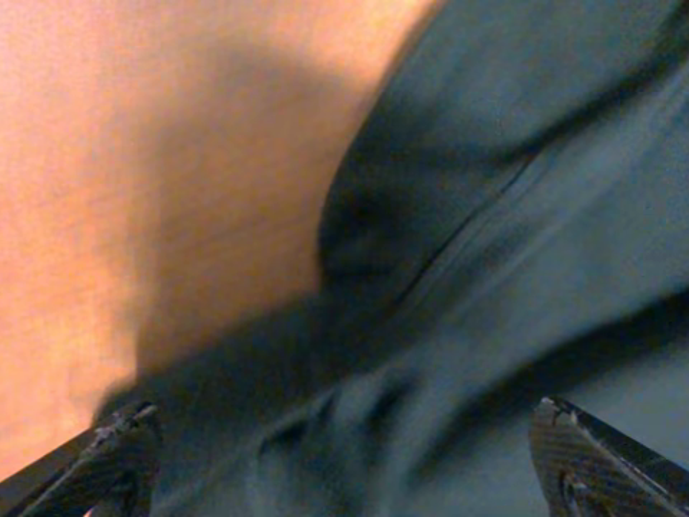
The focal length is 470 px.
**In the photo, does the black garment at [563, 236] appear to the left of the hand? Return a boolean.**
false

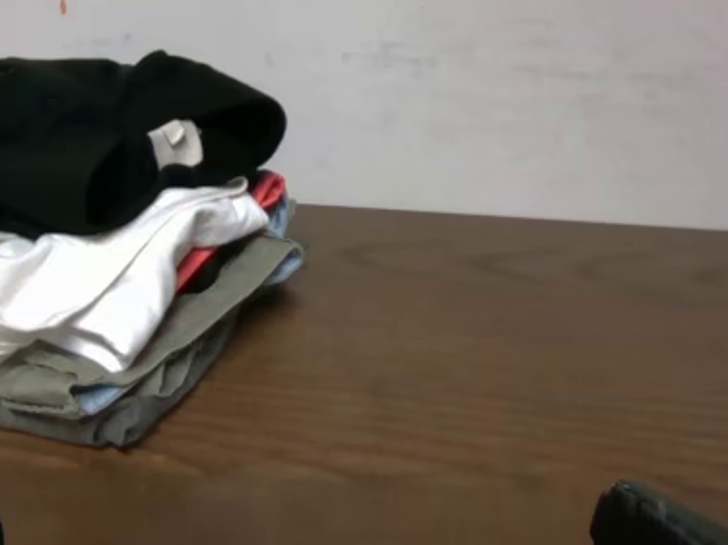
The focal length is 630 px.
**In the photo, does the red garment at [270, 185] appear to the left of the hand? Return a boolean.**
true

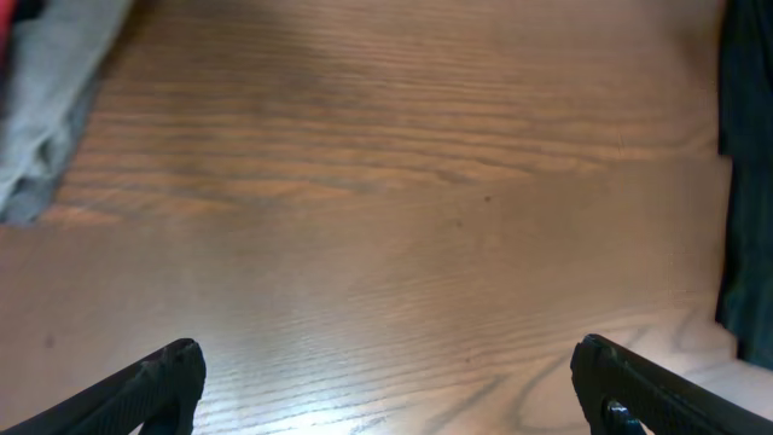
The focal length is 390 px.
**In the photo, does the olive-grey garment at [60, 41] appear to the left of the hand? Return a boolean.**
true

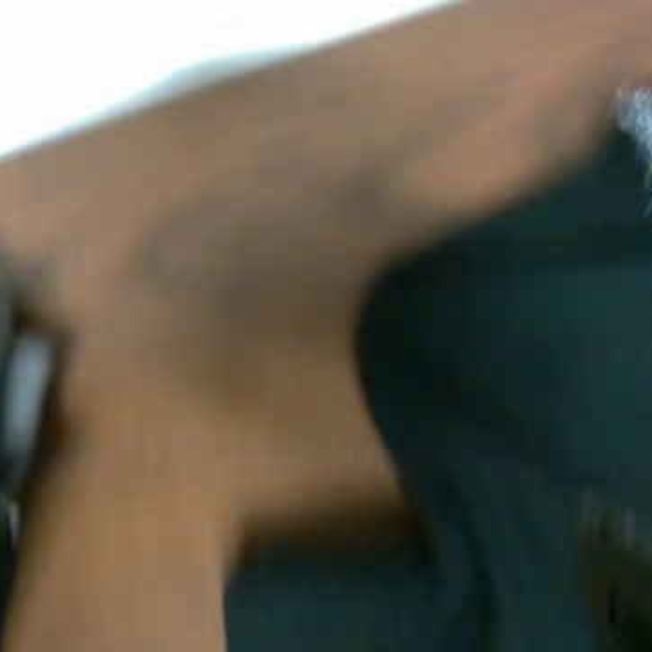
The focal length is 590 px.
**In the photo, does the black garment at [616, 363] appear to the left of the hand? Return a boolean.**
false

